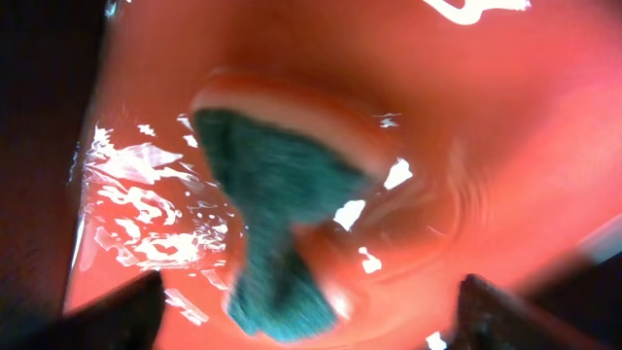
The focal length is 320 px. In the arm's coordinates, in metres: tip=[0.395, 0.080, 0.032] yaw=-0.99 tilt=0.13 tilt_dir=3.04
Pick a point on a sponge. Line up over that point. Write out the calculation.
Sponge: pixel (284, 299)
Where the gripper would land: (317, 219)
Offset right in the image: about -0.010 m
Offset up in the image: about -0.019 m
Image right, in the arm's axes = (cos(yaw), sin(yaw)) = (cos(-0.99), sin(-0.99)) = (0.549, -0.836)
Image up, in the arm's axes = (-sin(yaw), cos(yaw)) = (0.836, 0.549)
Move = offset right * image right + offset up * image up = -0.010 * (0.549, -0.836) + (-0.019) * (0.836, 0.549) = (-0.021, -0.002) m
Goal = tip + move = (0.395, 0.080) + (-0.021, -0.002) = (0.374, 0.078) m
Distance to move = sqrt((-0.021)^2 + (-0.002)^2) = 0.021 m
Lined up already (within 0.02 m)? 0.021 >= 0.02, so no
